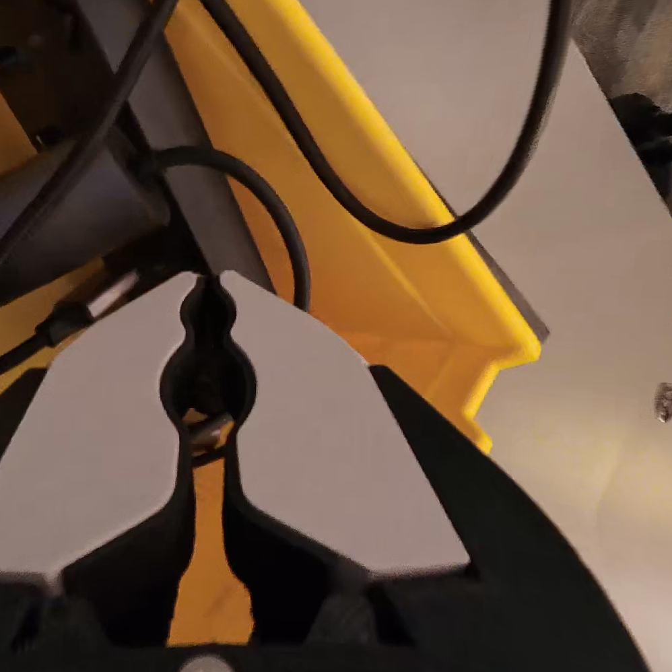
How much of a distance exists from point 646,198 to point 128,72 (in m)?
0.43

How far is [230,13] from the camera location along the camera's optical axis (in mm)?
122

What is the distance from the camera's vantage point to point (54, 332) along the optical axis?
0.13m

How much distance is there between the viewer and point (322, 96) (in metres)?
0.14

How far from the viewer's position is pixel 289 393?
0.09 meters

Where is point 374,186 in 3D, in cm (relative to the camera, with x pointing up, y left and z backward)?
(4.2, -0.9, -15.6)

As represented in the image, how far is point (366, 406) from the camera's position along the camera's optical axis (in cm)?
9.3

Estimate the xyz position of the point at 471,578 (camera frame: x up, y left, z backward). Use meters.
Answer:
(-0.028, -0.015, -0.070)

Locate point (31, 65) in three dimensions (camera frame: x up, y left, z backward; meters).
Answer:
(0.066, 0.074, -0.117)

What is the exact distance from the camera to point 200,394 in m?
0.16

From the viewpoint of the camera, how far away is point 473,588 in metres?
0.07

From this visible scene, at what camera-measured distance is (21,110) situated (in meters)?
0.13

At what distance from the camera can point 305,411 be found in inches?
3.51
